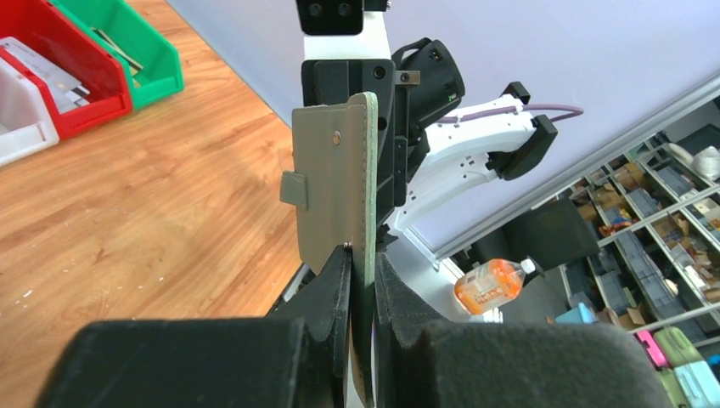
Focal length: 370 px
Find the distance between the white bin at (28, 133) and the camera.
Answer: 402 millimeters
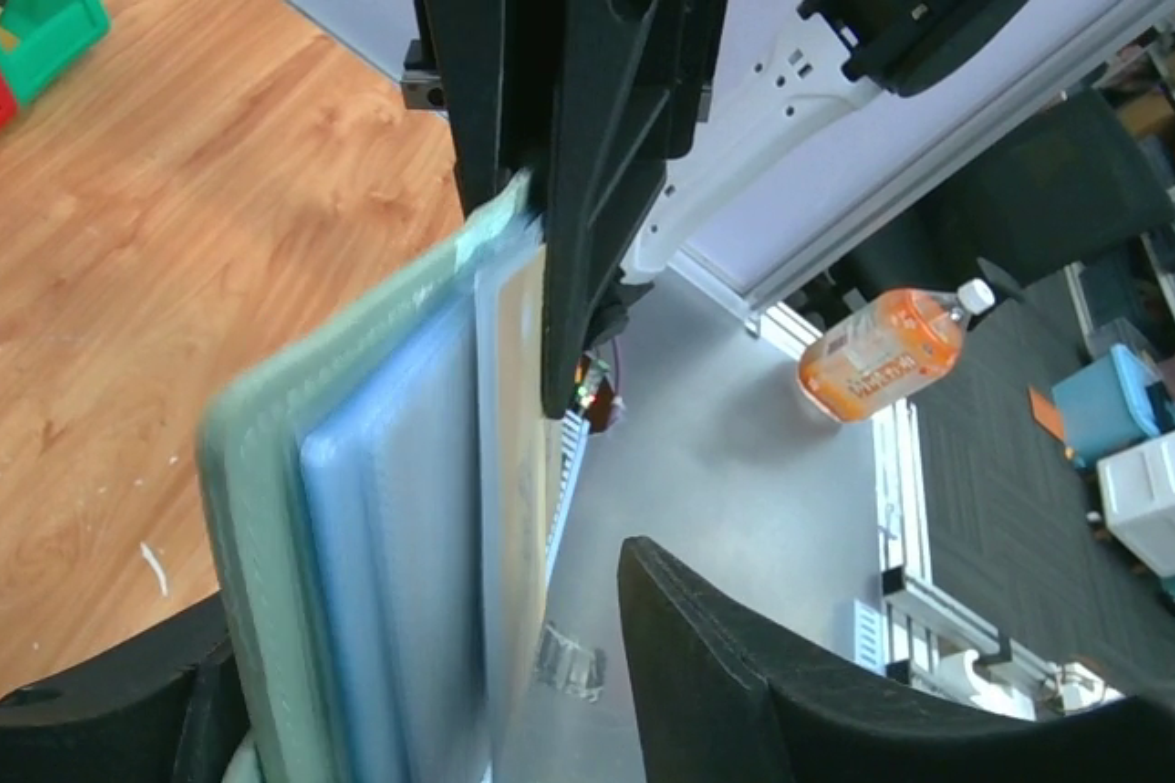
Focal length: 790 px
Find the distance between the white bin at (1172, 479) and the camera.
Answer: 2890 millimeters
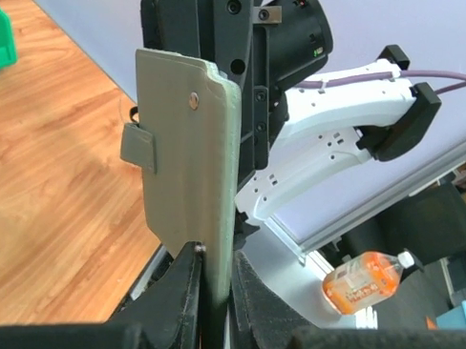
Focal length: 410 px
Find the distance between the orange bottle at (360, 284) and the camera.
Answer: 888 millimeters
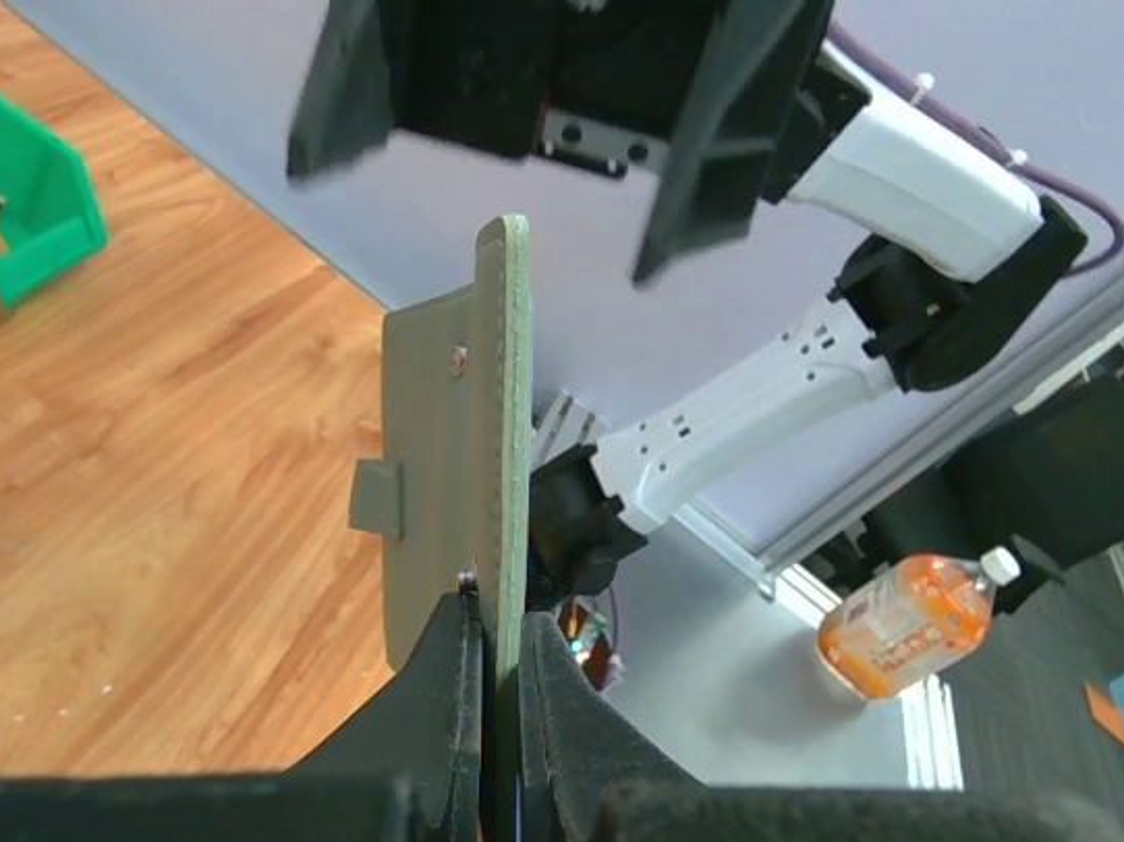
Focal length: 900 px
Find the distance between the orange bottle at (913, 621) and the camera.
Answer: 858 millimeters
